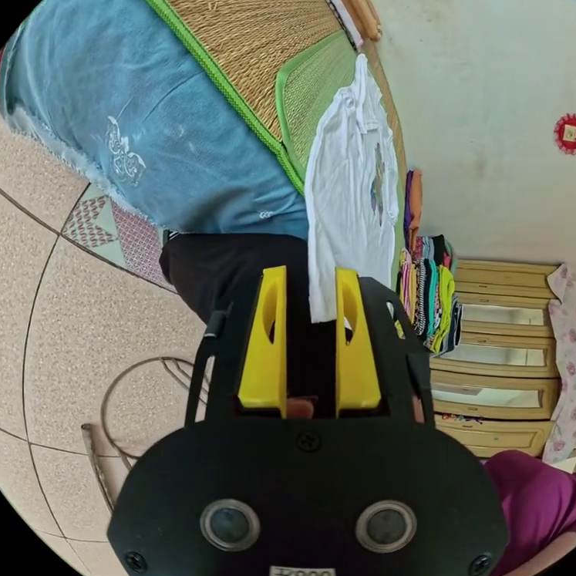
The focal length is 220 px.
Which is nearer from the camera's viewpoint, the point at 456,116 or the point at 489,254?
the point at 456,116

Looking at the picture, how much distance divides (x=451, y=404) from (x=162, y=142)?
264.5 cm

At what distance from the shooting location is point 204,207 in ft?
1.142

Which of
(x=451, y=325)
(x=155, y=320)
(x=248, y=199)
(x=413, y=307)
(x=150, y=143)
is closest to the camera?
(x=150, y=143)

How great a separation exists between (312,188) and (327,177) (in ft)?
0.205

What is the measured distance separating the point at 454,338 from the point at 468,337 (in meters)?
0.670

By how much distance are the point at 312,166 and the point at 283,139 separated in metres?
0.072

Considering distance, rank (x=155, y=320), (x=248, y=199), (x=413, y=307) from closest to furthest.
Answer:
1. (x=248, y=199)
2. (x=155, y=320)
3. (x=413, y=307)

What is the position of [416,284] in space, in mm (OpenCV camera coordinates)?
(731, -11, 1097)

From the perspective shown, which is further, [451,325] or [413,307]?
[451,325]

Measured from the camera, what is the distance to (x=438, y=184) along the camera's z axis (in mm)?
1382

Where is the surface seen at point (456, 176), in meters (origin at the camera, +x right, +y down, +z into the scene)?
(1.307, -0.865, 1.217)

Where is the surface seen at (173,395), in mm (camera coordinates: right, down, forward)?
(-546, 507, 877)

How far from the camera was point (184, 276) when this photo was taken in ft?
1.483

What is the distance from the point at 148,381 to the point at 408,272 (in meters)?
1.426

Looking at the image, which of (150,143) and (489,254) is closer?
(150,143)

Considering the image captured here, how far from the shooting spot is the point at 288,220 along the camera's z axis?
0.350 meters

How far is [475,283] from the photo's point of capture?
1879 millimetres

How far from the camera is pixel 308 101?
0.278 meters

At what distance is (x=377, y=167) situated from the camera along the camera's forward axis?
0.616 metres

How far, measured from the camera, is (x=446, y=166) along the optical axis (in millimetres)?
1195

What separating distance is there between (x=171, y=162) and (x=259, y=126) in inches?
5.18

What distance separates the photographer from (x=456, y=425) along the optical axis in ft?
4.846
